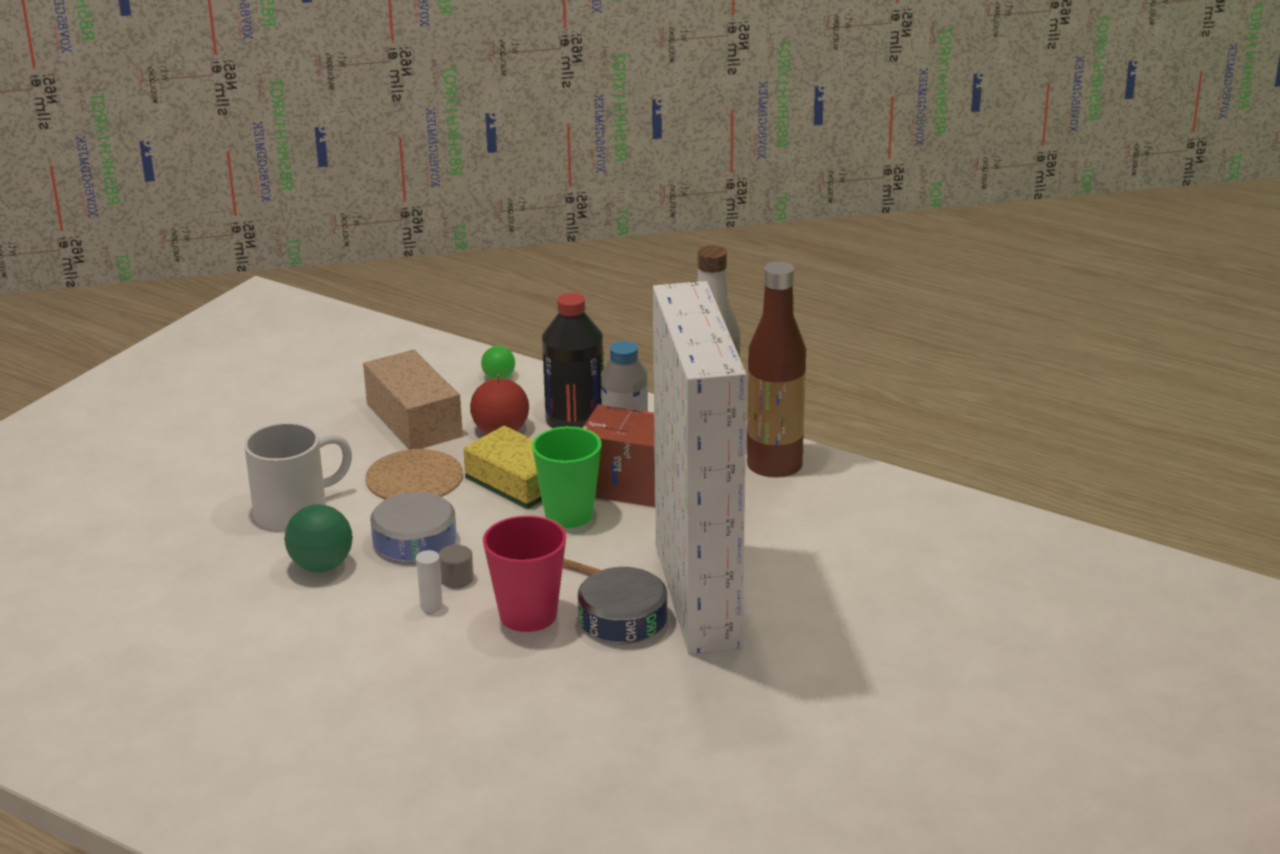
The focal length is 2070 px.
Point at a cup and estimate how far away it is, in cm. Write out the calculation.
Location: (526, 570)
Endpoints: (524, 515), (524, 631)
Apparent size = 631 - 515 = 116 px
Real size ≈ 11.0 cm
Depth = focal length · real size / apparent size = 2070 · 11.0 / 116 = 196.3 cm
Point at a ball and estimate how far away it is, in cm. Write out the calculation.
Location: (318, 538)
Endpoints: (284, 538), (352, 538)
Apparent size = 352 - 284 = 68 px
Real size ≈ 6.5 cm
Depth = focal length · real size / apparent size = 2070 · 6.5 / 68 = 197.9 cm
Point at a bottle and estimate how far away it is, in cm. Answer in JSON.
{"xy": [776, 381], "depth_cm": 212.4}
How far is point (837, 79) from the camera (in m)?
4.71
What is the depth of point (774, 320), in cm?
210.5
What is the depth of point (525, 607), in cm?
193.1
